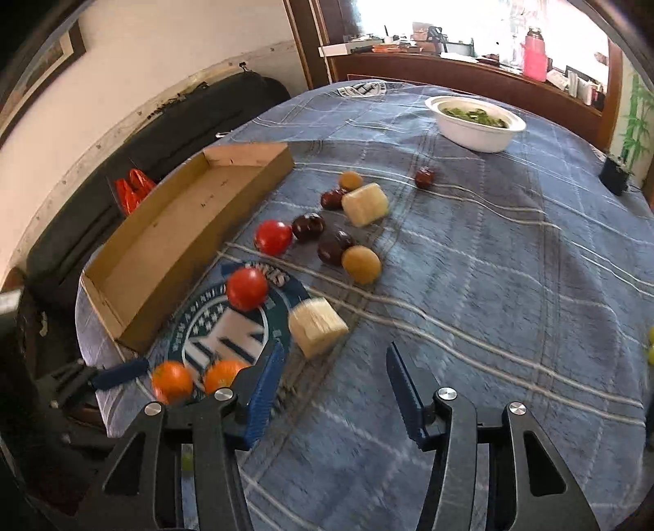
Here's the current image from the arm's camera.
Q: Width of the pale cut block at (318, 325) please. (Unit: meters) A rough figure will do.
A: Approximately 0.03 m.
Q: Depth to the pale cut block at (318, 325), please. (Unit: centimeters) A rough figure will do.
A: Approximately 15 cm.
